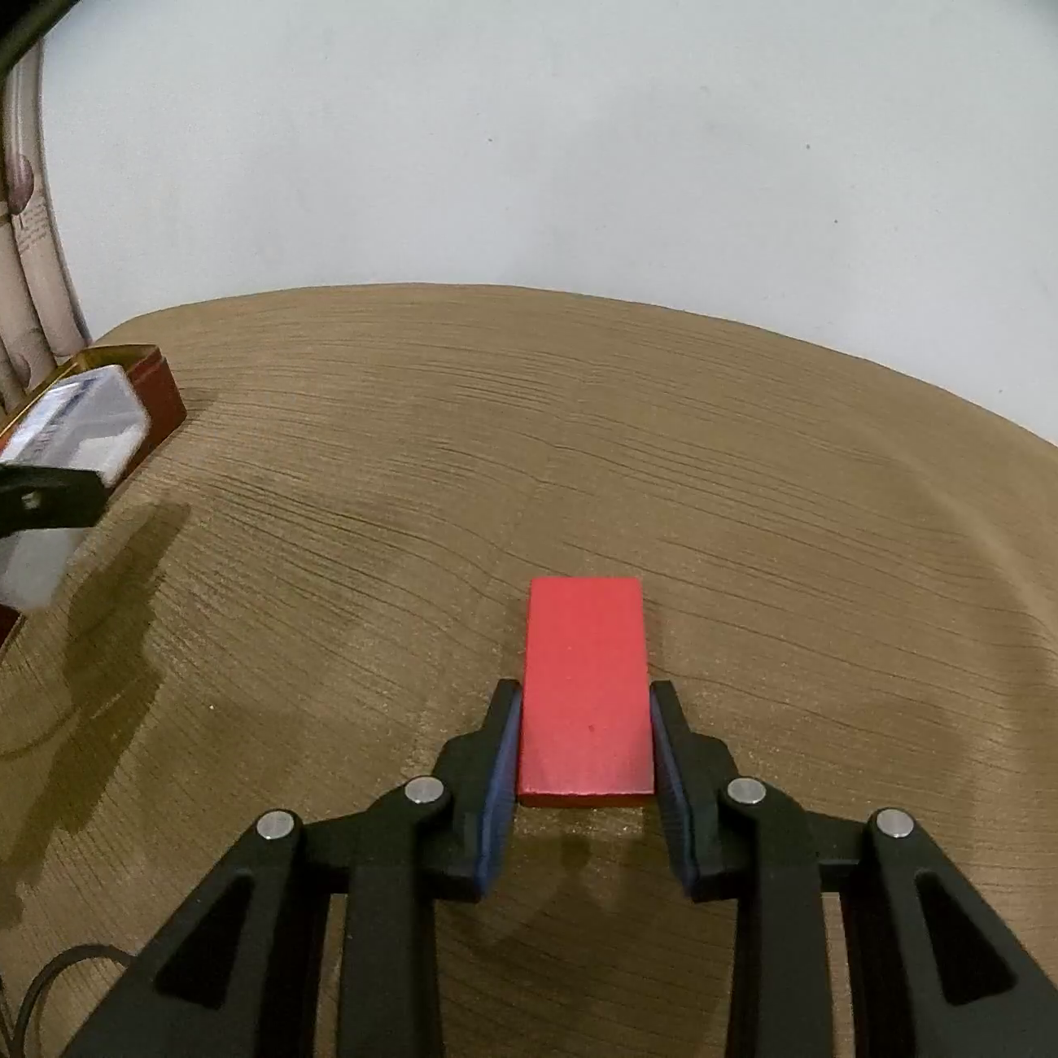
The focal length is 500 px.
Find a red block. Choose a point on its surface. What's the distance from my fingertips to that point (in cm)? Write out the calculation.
Where the fingertips would meet: at (586, 690), depth ≈ 12.9 cm
Red block: at (583, 744), depth ≈ 10.9 cm
Forward = object depth - fingertip depth = 10.9 - 12.9 = -2.0 cm
Right of the fingertips ≈ -0.1 cm
Down from the fingertips ≈ 0.7 cm
Distance = √(forward² + right² + down²) = √((-2.0)² + (-0.1)² + 0.7²) = 2.1 cm
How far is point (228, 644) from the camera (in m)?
0.141
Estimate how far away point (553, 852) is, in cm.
10.9
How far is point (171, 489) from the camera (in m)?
0.194
